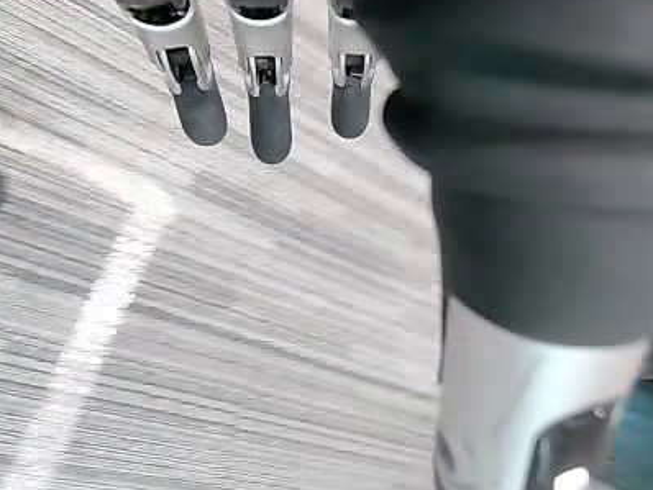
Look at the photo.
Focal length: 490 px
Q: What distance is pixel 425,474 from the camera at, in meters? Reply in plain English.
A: About 0.779 m from the camera.
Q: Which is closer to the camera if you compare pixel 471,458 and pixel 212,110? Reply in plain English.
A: Going with pixel 471,458.
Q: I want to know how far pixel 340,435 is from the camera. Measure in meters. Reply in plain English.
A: It's roughly 0.693 m from the lens.
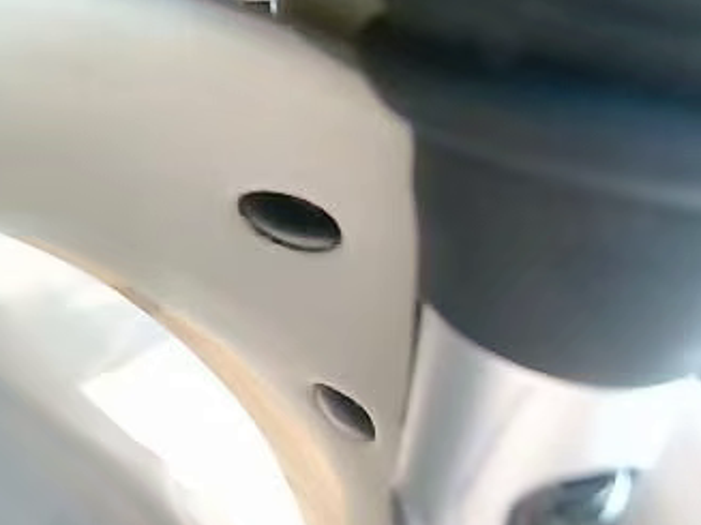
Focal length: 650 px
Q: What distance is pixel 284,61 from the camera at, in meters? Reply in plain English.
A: About 0.061 m from the camera.
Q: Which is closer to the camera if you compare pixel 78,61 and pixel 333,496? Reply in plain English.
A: Going with pixel 78,61.
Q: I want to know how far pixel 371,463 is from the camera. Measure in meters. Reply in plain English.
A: It's roughly 0.110 m from the lens.
